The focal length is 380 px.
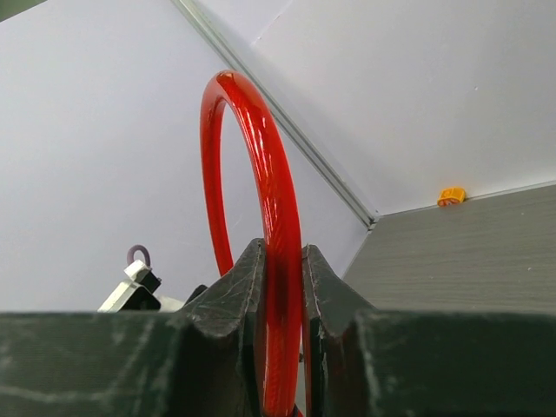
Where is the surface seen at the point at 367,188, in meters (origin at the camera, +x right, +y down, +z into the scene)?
(0.257, -0.056, 1.070)

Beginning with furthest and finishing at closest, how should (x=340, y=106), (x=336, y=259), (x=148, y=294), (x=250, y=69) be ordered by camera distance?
(x=336, y=259) > (x=250, y=69) > (x=340, y=106) > (x=148, y=294)

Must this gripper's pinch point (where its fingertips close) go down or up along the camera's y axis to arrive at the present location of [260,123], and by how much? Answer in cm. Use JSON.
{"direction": "up", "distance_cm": 4.5}

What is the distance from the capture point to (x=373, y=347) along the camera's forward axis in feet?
0.111

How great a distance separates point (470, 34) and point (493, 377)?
2.457 ft

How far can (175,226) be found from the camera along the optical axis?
86.9cm

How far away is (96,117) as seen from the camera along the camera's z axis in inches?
32.23

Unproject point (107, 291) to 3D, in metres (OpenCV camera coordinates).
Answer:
(-0.347, 0.169, 0.775)

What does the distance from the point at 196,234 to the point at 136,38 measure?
48.1 cm

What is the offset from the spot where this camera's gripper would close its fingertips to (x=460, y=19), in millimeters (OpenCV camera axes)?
(310, -341, 476)

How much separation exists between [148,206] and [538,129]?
800mm

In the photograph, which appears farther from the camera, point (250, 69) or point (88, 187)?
point (250, 69)

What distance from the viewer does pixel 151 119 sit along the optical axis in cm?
87.9

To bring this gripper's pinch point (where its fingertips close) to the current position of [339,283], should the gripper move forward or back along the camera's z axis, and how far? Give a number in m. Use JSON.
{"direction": "back", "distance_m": 0.050}

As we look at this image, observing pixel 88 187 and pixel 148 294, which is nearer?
pixel 148 294

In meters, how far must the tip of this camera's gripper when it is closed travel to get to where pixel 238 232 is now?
0.806

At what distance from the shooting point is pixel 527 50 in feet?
1.960

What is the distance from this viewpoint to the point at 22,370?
3.2 cm

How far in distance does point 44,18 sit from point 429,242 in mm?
956

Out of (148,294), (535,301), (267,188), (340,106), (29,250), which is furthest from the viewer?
(340,106)

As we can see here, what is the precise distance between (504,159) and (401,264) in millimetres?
309

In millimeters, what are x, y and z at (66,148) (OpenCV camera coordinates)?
(-431, -123, 779)

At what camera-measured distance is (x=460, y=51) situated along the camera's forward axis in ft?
2.170

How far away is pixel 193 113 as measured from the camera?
0.936m

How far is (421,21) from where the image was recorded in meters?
0.665

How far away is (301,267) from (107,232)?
760mm

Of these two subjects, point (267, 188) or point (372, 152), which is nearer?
point (267, 188)
